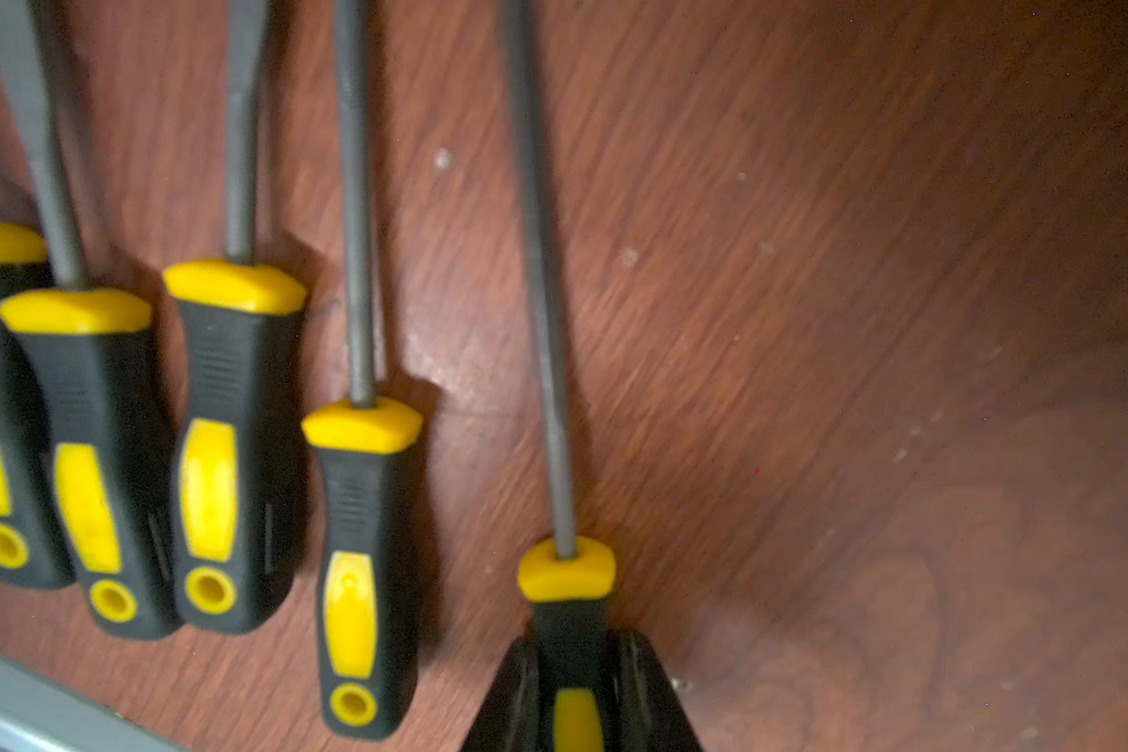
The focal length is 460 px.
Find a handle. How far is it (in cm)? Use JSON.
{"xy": [83, 332], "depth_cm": 7.1}
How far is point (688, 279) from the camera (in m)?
0.073
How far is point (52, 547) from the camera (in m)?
0.082
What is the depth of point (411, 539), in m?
0.085
